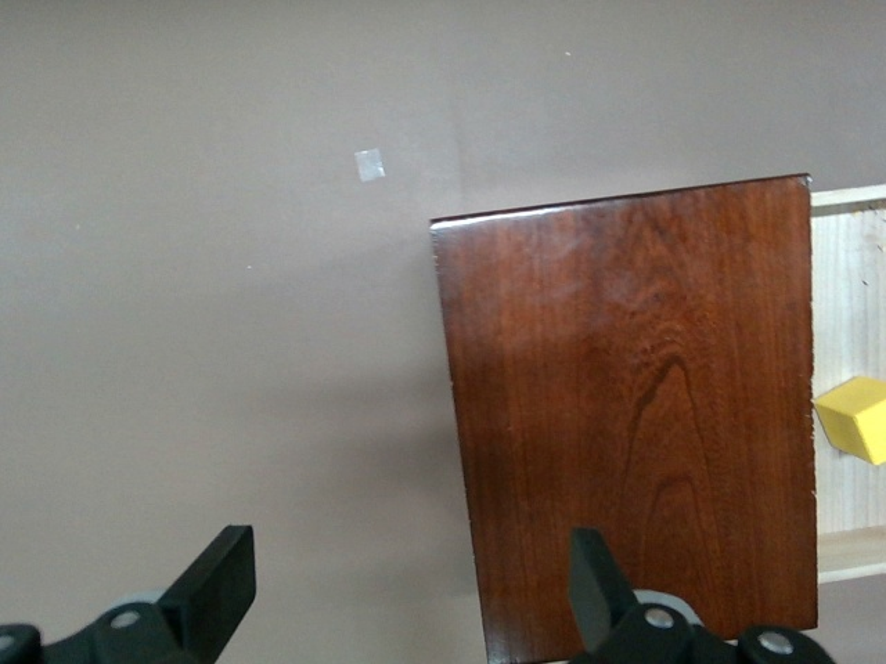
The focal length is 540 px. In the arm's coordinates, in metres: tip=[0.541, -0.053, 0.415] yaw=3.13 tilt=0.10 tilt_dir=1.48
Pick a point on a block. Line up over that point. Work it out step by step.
Block: pixel (850, 411)
Going straight down, the gripper lands at: (440, 324)
Offset right in the picture ≈ 0.342 m
Offset up in the picture ≈ -0.057 m
Picture right, in the arm's axes = (cos(yaw), sin(yaw)) = (cos(3.13), sin(3.13)) = (-1.000, 0.012)
Picture up, in the arm's axes = (-sin(yaw), cos(yaw)) = (-0.012, -1.000)
Move = offset right × picture right + offset up × picture up = 0.342 × (-1.000, 0.012) + (-0.057) × (-0.012, -1.000) = (-0.341, 0.061) m
New position = tip + move = (0.541, -0.053) + (-0.341, 0.061) = (0.200, 0.008) m
Length of the move = √((-0.341)² + 0.061²) = 0.346 m
Already lined up (within 0.02 m)? 0.346 ≥ 0.02, so no
